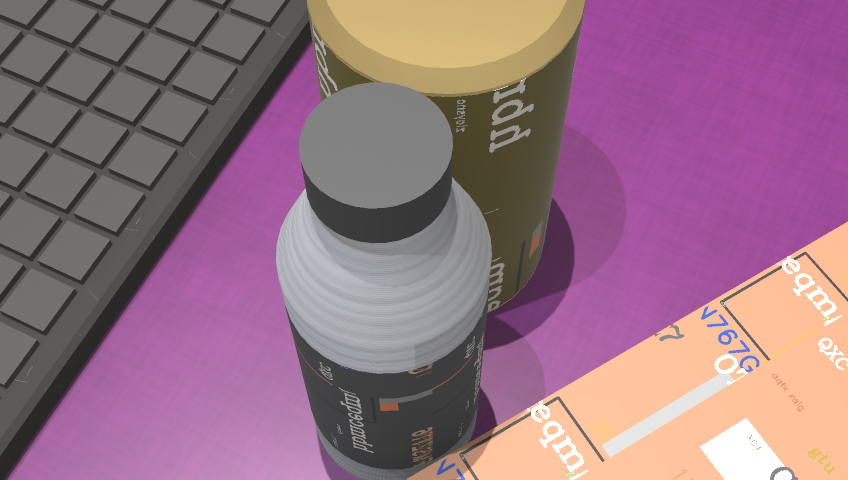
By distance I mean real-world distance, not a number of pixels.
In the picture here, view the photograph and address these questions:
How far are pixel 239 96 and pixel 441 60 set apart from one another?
0.483ft

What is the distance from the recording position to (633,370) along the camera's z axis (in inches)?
12.53

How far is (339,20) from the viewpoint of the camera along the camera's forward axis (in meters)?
0.251

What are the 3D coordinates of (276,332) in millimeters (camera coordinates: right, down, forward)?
(-46, 29, 346)

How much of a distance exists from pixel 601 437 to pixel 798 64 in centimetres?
17.2

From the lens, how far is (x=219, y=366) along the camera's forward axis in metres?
0.341

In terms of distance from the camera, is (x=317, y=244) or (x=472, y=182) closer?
(x=317, y=244)

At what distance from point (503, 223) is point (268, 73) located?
0.404ft

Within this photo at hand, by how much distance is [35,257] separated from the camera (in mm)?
344

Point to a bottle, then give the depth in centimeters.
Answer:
(385, 282), 22.9 centimeters

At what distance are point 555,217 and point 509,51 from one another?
0.128m

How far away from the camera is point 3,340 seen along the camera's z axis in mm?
327

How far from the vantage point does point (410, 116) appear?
21.9 cm

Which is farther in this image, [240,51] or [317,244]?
[240,51]

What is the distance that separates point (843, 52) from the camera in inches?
15.82

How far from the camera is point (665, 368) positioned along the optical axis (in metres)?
0.318

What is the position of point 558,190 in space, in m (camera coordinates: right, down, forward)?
(0.045, -0.017, 0.372)

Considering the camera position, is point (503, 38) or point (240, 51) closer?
point (503, 38)
